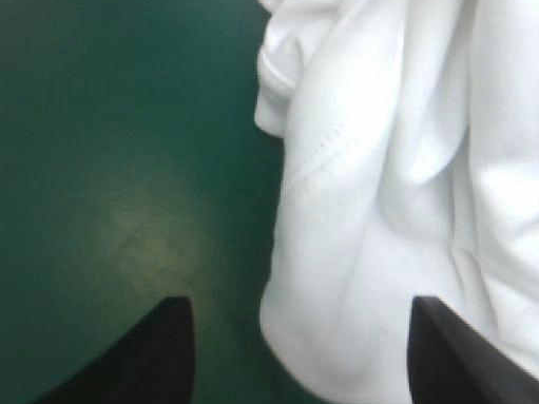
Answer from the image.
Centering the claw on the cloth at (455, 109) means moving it 4.0 centimetres right and 4.5 centimetres up.
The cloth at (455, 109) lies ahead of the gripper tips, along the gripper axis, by 3.5 centimetres.
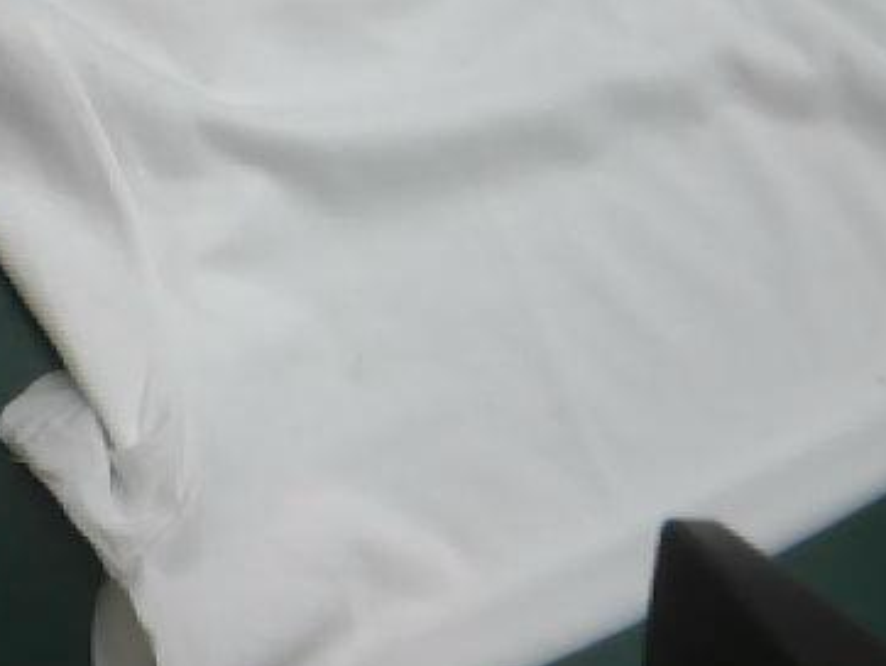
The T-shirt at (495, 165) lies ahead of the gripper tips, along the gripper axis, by 27.1 centimetres.
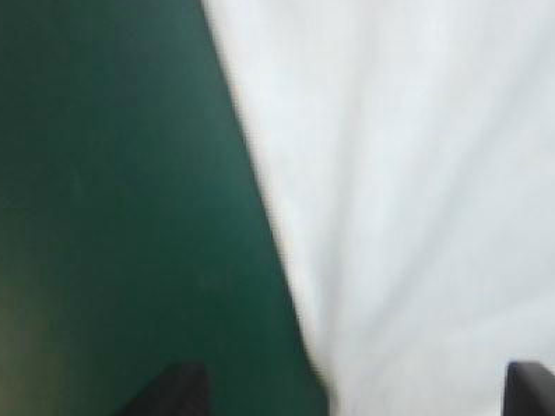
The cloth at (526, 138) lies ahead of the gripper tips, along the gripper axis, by 12.2 centimetres.
